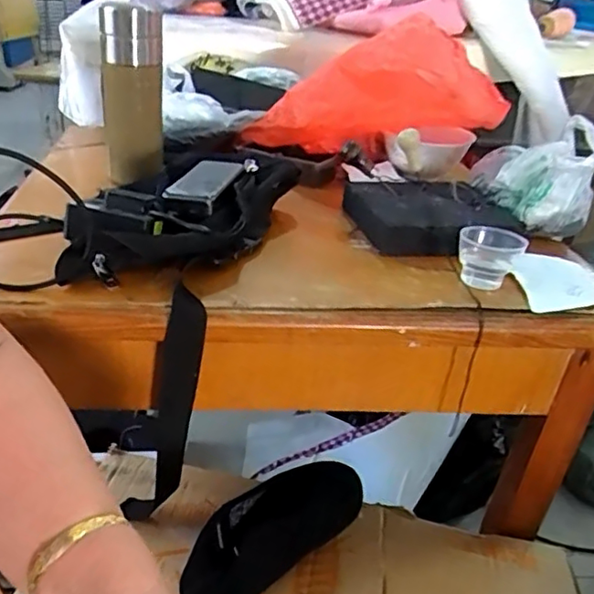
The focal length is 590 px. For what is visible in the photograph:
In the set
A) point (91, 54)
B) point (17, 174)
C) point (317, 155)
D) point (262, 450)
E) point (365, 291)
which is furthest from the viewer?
point (17, 174)

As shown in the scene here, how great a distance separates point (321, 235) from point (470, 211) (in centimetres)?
15.2

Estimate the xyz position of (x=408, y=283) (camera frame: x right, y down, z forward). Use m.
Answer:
(0.099, -0.010, 0.552)

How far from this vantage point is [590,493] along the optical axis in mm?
1115

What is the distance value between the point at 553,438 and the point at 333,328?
0.286m

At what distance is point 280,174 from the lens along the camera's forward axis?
0.657 metres

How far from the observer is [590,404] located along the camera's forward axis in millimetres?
598

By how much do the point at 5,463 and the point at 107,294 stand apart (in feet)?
0.685

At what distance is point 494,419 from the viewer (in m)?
1.028

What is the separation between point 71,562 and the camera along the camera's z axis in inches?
10.80

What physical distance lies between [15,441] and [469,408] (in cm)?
42.0

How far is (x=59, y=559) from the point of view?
0.903 feet

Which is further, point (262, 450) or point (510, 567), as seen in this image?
point (262, 450)

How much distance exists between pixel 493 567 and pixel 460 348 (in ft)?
0.864

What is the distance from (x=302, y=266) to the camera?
0.571 m

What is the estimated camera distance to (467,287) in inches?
21.71

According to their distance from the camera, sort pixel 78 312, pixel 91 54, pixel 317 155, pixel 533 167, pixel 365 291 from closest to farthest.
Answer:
1. pixel 78 312
2. pixel 365 291
3. pixel 533 167
4. pixel 317 155
5. pixel 91 54

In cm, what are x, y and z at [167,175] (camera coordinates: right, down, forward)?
(-13.9, -12.9, 63.6)

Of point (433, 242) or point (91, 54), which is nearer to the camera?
point (433, 242)

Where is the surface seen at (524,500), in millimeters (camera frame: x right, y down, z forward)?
(245, 222, 651)

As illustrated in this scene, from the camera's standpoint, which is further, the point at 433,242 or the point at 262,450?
the point at 262,450

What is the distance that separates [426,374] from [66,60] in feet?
2.527

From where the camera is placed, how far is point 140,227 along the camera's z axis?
1.651 ft
